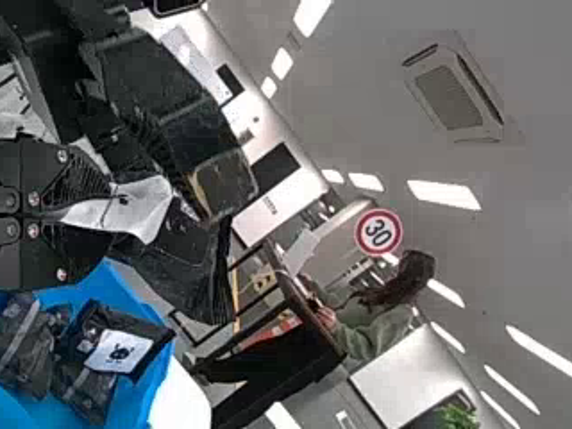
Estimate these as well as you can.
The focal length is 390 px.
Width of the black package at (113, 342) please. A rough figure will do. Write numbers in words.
seven centimetres

